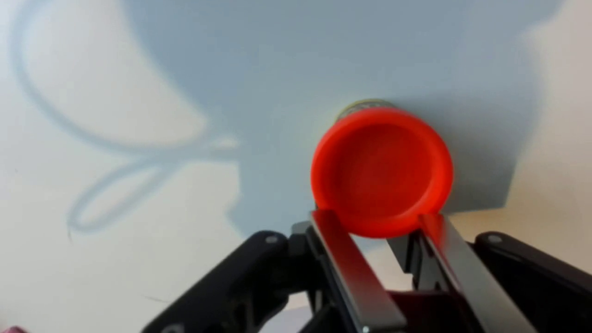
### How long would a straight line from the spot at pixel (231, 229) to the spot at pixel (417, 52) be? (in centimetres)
Roughly 14.3 centimetres.

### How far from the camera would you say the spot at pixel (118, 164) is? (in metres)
Roughly 0.200 metres.

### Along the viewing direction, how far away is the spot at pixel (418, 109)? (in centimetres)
Roughly 17.2 centimetres.

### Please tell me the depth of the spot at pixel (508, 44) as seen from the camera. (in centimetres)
Roughly 15.6 centimetres.

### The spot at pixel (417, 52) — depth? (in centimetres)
Roughly 16.1 centimetres.

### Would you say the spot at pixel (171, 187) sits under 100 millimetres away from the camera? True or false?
False.

